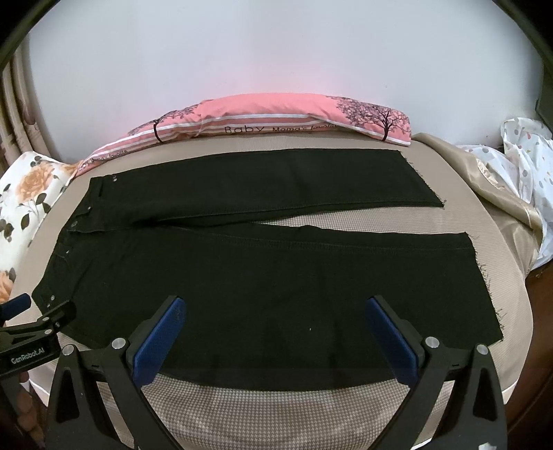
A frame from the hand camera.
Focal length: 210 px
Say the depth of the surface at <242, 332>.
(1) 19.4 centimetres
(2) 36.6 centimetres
(1) 19.4 centimetres
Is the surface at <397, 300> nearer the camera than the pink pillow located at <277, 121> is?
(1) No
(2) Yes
(2) Yes
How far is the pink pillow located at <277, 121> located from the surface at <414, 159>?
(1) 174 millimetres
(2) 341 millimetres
(2) 341 millimetres
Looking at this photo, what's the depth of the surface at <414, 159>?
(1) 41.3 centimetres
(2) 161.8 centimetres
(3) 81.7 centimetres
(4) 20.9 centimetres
(1) 41.3 centimetres
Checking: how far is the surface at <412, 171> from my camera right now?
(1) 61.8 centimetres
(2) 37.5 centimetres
(2) 37.5 centimetres
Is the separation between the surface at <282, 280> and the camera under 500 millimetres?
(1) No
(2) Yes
(2) Yes
